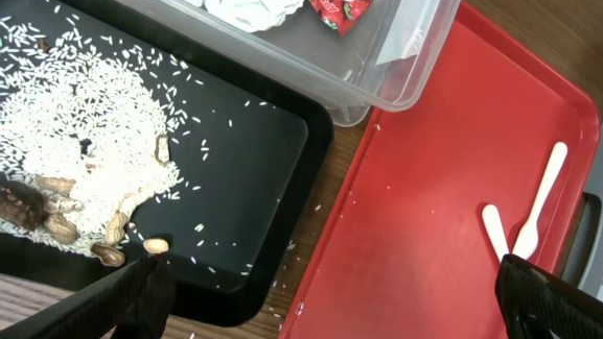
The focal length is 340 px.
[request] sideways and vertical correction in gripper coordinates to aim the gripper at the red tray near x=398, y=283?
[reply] right: 2.6 in, down: 7.9 in
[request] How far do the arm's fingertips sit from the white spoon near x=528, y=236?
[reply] 15.0 in
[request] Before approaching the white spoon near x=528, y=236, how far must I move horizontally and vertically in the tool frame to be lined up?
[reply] right: 8.9 in, down: 7.5 in
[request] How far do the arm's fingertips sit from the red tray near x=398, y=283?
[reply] 11.0 in
